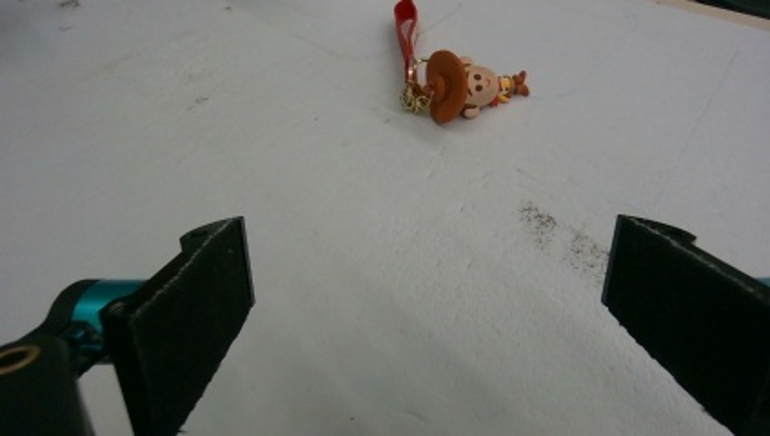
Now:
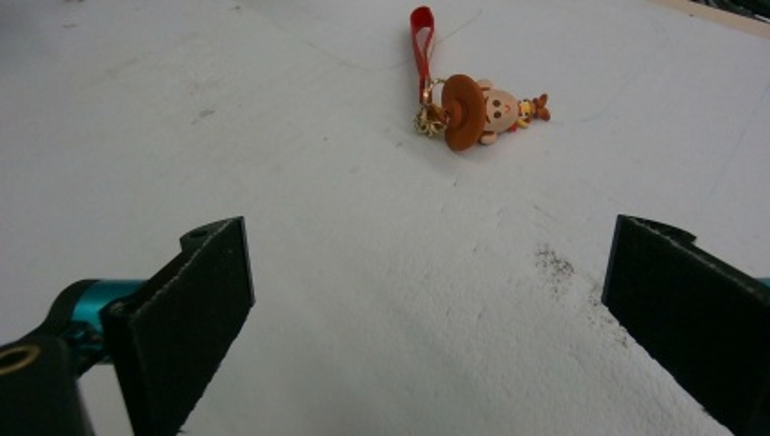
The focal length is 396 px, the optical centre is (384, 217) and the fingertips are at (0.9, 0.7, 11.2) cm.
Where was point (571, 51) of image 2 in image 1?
[547, 36]
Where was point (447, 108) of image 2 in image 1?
[431, 82]
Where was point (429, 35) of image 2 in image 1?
[412, 24]
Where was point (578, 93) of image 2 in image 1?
[555, 71]
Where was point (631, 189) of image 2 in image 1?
[607, 152]
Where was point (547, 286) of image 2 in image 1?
[532, 237]
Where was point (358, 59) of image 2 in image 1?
[345, 48]
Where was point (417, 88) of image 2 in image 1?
[402, 70]
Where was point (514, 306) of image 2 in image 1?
[501, 256]
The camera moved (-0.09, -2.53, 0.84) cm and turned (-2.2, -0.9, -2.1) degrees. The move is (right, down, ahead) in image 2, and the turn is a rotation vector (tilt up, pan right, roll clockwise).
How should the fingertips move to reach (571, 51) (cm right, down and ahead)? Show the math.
Match in image 1: (547, 36)
Lens distortion: small
With the camera's turn undone = (547, 36) rotated by (2.2, 0.9, 2.1) degrees = (564, 22)
Disparity in y = 22 − 51 = -29 px
Pixels from centre = 22 − 217 = -195 px
Depth = (focal length × move down − pixels from centre × move ahead) ÷ disparity = (396 × (-2.53) − (-195) × 0.84) ÷ (-29) = (-1001.88 − (-163.8)) ÷ (-29) = -838.08 ÷ (-29) = 28.9 cm
Right of the camera ≈ 13.7 cm
Down from the camera ≈ -12.2 cm
From the fingertips = (right, down, depth) − fingertips = (13.7, -12.2, 28.9) − (0.9, 0.7, 11.2) = (12.8, -12.9, 17.7) cm
Between the fingers? no
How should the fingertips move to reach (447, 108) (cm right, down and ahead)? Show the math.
Match in image 1: (431, 82)
Lens distortion: small
With the camera's turn undone = (431, 82) rotated by (2.2, 0.9, 2.1) degrees = (443, 66)
Disparity in y = 66 − 108 = -42 px
Pixels from centre = 66 − 217 = -151 px
Depth = (focal length × move down − pixels from centre × move ahead) ÷ disparity = (396 × (-2.53) − (-151) × 0.84) ÷ (-42) = (-1001.88 − (-126.84)) ÷ (-42) = -875.04 ÷ (-42) = 20.8 cm
Right of the camera = (x − centre x) × depth ÷ focal length = (447 − 384) × 20.8 ÷ 396 = 3.3 cm
Down from the camera = (y − centre y) × depth ÷ focal length = (108 − 217) × 20.8 ÷ 396 = -5.7 cm
From the fingertips = (right, down, depth) − fingertips = (3.3, -5.7, 20.8) − (0.9, 0.7, 11.2) = (2.4, -6.4, 9.6) cm
Between the fingers? no
